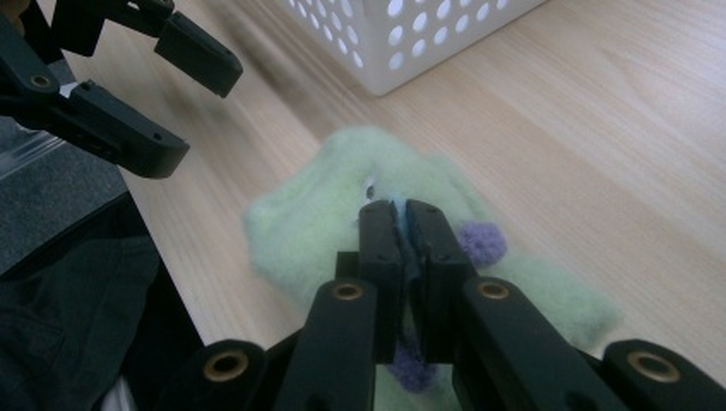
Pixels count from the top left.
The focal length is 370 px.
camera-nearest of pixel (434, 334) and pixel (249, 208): pixel (434, 334)
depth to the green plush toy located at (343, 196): 16.1 cm
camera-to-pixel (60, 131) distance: 13.2 cm
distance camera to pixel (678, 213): 16.1 cm
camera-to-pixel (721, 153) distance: 17.3 cm
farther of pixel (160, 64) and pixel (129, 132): pixel (160, 64)
